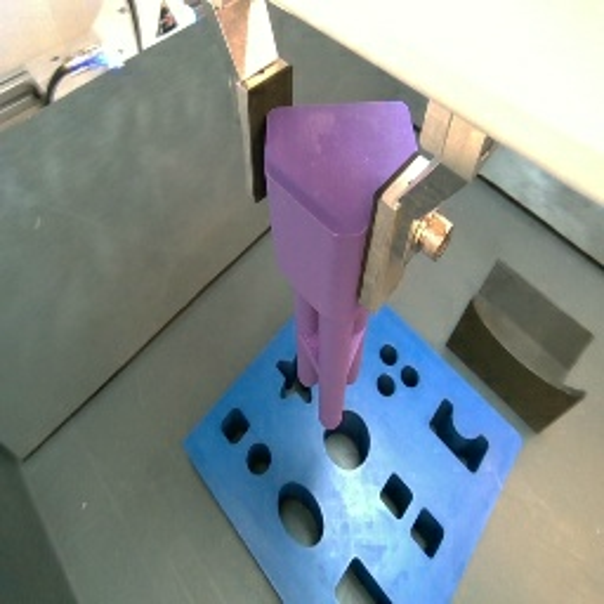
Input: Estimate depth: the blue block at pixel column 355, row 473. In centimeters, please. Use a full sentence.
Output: Relative to the camera, the blue block at pixel column 355, row 473 sits at a depth of 33.0 cm.
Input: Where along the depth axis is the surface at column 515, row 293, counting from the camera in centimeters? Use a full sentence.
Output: Along the camera's viewing axis, the surface at column 515, row 293 is 46.9 cm out.
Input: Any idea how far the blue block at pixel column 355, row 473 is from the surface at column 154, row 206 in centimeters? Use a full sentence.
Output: The real-world distance between the blue block at pixel column 355, row 473 and the surface at column 154, row 206 is approximately 29.7 cm.
